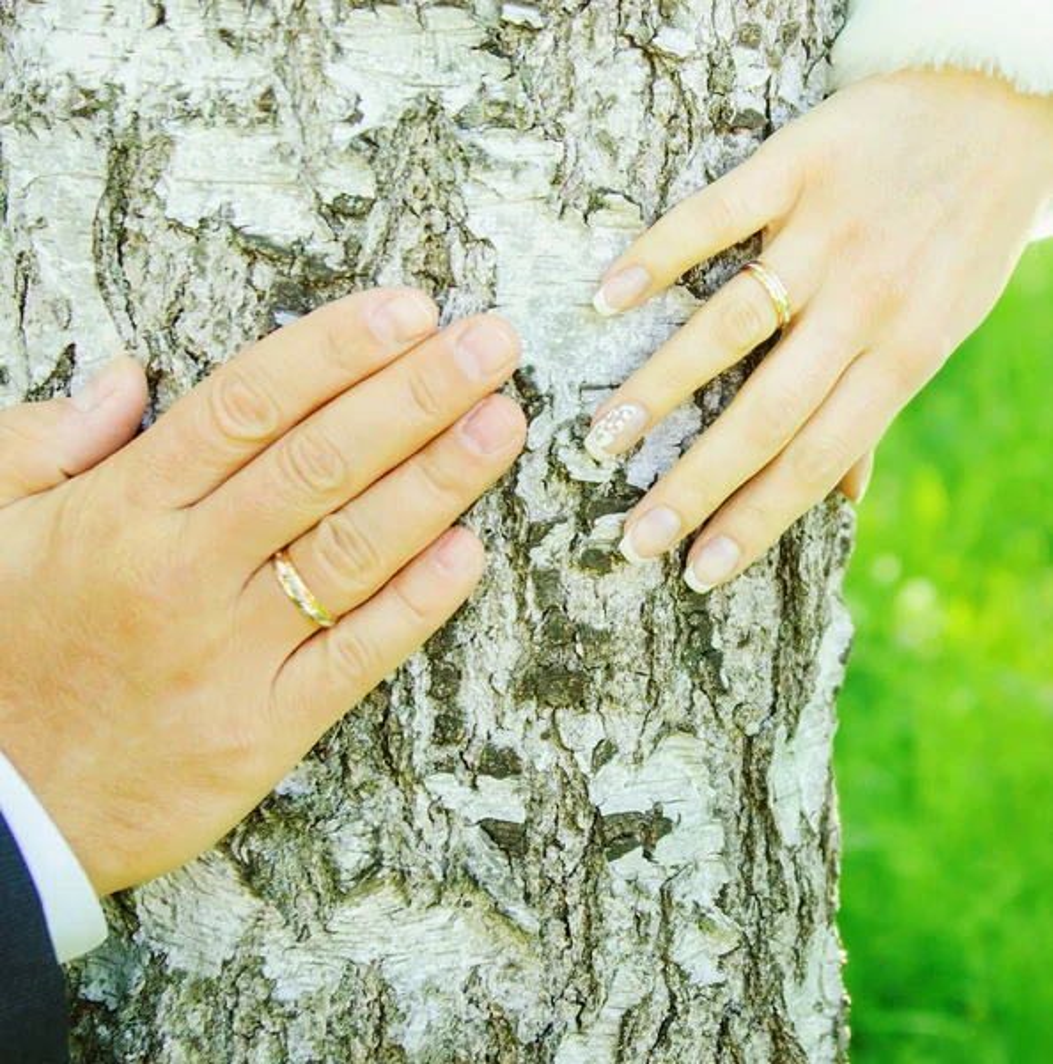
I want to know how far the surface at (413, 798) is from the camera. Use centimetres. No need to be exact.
Around 48 centimeters.
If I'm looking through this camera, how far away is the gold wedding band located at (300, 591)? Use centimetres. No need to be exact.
Around 45 centimeters.
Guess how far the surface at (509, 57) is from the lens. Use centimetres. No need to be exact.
Around 46 centimeters.
